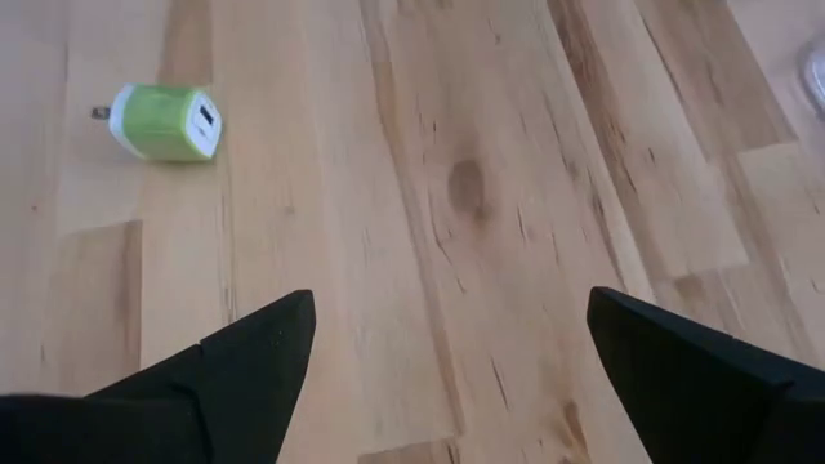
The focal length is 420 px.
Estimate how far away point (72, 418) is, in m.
0.039
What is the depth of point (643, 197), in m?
0.186
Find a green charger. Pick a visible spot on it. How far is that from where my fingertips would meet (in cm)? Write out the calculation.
Where the fingertips would meet: at (461, 303), depth ≈ 10.9 cm
Green charger: at (164, 117), depth ≈ 18.2 cm
Ahead = object depth − fingertip depth = 18.2 − 10.9 = 7.3 cm
Right of the fingertips ≈ -12.3 cm
Down from the fingertips ≈ -6.9 cm
Distance = √(ahead² + right² + down²) = √(7.3² + (-12.3)² + (-6.9)²) = 15.9 cm
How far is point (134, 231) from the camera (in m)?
0.197
